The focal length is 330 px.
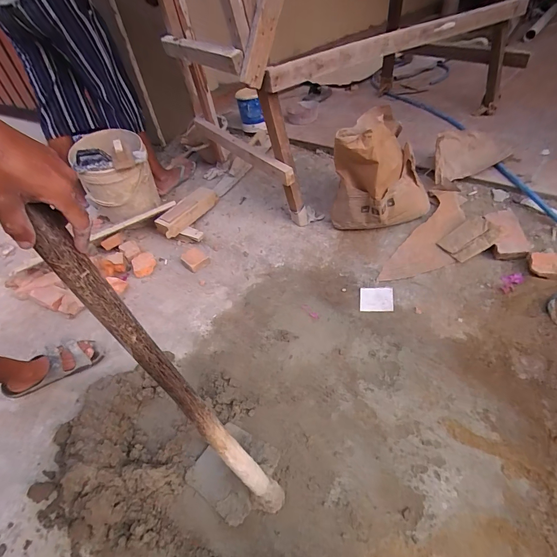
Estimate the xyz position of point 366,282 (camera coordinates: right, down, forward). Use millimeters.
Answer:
(306, 13, 1133)

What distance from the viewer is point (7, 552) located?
0.702 metres

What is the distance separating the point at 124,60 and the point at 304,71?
3.361 ft

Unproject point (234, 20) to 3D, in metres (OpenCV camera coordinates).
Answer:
(-0.125, -0.729, 0.924)

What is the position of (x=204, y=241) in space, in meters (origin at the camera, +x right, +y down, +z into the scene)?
(-0.316, -0.161, 1.406)

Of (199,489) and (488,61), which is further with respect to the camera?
(488,61)

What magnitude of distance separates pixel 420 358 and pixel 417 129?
1086mm

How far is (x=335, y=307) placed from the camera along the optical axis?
1.110m

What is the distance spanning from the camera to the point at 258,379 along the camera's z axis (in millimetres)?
949

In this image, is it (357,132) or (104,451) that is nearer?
(104,451)

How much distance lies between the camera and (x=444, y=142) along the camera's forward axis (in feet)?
3.973

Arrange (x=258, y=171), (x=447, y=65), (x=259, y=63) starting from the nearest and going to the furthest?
(x=259, y=63), (x=258, y=171), (x=447, y=65)

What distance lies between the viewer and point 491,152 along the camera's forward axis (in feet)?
3.889

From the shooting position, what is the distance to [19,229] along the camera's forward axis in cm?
31.0

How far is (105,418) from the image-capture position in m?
0.822

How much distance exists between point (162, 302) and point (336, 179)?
0.867 meters

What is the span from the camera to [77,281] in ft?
1.194

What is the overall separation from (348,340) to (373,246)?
36.7 cm

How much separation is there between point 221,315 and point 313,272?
371 mm

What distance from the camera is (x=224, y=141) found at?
1.315 metres

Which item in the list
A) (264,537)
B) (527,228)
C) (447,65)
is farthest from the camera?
(447,65)

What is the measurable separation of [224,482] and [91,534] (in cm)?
29.1

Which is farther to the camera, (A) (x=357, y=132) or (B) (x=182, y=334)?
(B) (x=182, y=334)
